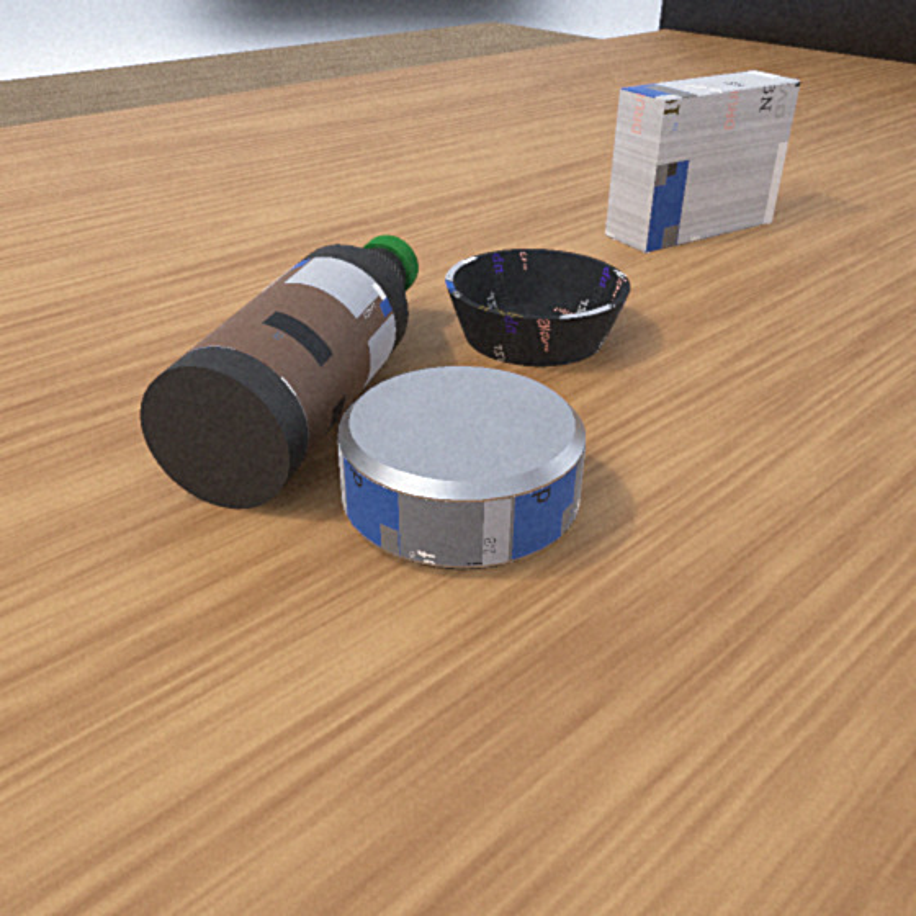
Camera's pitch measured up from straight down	57 deg
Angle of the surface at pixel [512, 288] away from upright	20 deg
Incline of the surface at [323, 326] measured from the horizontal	40 deg
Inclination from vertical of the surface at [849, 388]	90 deg
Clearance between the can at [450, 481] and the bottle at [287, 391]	1 centimeter
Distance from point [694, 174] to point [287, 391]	34 centimeters
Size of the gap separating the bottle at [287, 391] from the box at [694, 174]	17 centimeters
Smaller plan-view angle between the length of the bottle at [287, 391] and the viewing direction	16 deg
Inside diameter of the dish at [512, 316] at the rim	8 centimeters
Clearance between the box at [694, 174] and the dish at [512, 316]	9 centimeters
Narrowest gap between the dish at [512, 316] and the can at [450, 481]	6 centimeters
